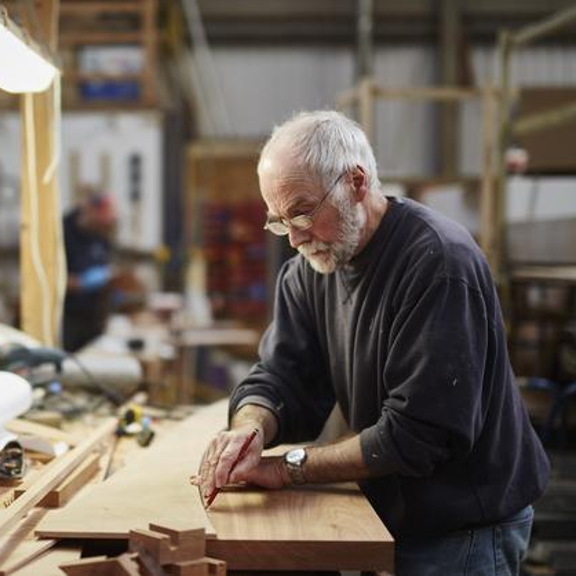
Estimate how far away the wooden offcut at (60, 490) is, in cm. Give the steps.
Opposite edges: (14, 494), (102, 456)
Real span ≈ 24.6 cm
Span in pixels = √((102 - 14)² + (494 - 456)²) = 96 px
Focal length ≈ 880 px
Depth = focal length × real span / span in pixels = 880 × 24.6 / 96 = 225.5 cm
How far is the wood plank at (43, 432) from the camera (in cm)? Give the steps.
Opposite edges: (8, 424), (79, 440)
Real span ≈ 23.0 cm
Span in pixels = √((79 - 8)² + (440 - 424)²) = 73 px
Depth = focal length × real span / span in pixels = 880 × 23.0 / 73 = 277.3 cm
